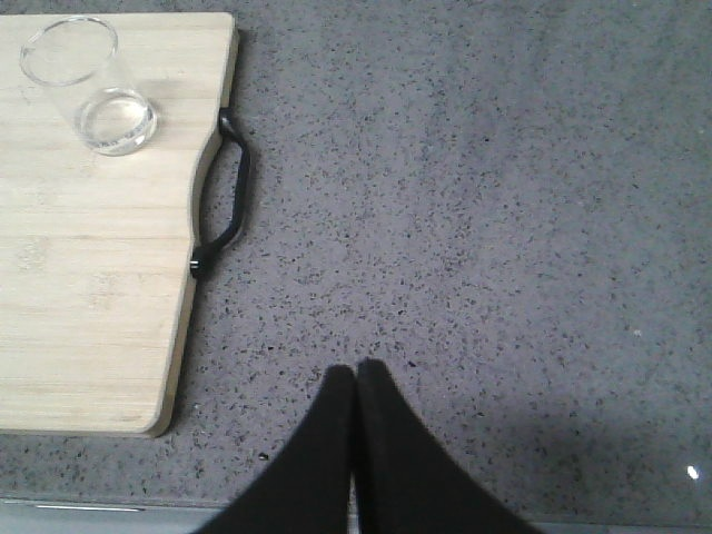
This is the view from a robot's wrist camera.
The spot at x=372, y=162 appears at a camera distance of 33 centimetres.
The distance from the camera to the black handle at pixel x=241, y=189 is 32 centimetres.
Going straight from the spot at x=283, y=128 to the spot at x=668, y=474 covers 28 centimetres.
The z-distance from the camera to the spot at x=283, y=128 is 35 centimetres.
The distance between the lens and the spot at x=668, y=474 is 25 centimetres.
Measured from the camera, the spot at x=433, y=308 is 29 centimetres away.
